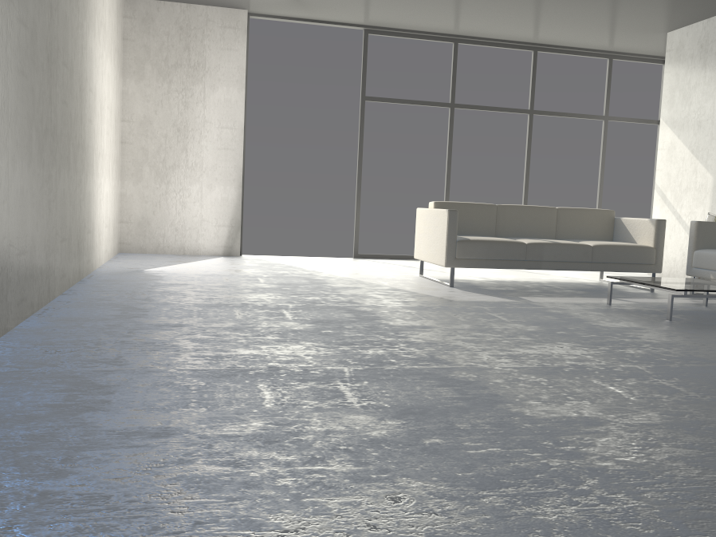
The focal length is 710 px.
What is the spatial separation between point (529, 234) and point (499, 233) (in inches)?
11.0

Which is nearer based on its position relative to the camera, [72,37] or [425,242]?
[72,37]

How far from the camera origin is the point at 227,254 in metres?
7.34

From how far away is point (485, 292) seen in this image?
5.17 metres

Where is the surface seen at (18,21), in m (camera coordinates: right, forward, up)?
(-1.43, 2.98, 1.04)

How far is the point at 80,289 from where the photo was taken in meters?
4.34

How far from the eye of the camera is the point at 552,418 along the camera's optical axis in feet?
6.78

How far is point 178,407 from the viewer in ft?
6.59

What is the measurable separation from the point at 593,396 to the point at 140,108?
587 cm

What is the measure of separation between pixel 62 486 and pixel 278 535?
49 cm

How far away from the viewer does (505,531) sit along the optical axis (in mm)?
1323

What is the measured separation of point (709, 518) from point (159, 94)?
21.7 ft

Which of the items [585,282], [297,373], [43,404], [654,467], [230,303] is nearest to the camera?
[654,467]

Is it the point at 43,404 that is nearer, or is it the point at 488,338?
the point at 43,404

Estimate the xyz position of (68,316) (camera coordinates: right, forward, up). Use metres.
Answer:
(-1.38, 3.38, -0.23)

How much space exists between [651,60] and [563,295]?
460 centimetres

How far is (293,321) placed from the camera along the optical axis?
139 inches

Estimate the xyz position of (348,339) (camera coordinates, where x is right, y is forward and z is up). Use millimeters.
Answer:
(-41, 3129, -314)

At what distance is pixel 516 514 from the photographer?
1.40 m

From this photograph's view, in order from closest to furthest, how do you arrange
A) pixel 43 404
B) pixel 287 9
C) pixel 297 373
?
pixel 43 404 → pixel 297 373 → pixel 287 9

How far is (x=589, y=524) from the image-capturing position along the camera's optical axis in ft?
4.50

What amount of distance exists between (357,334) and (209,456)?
1657mm

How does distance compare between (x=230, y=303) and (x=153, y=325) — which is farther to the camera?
(x=230, y=303)
